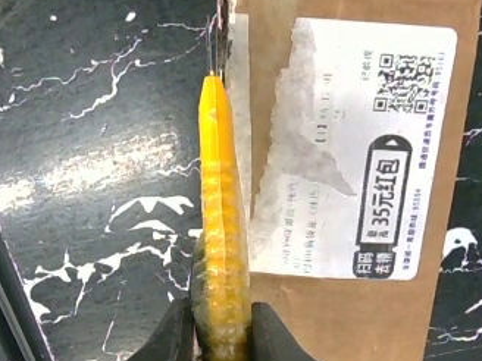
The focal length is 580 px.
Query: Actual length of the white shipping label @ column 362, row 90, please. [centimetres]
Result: ~7.5 cm.
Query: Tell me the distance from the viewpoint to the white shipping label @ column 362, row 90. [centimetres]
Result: ~16.1 cm.
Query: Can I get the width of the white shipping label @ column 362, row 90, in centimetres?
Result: ~4.9 cm.
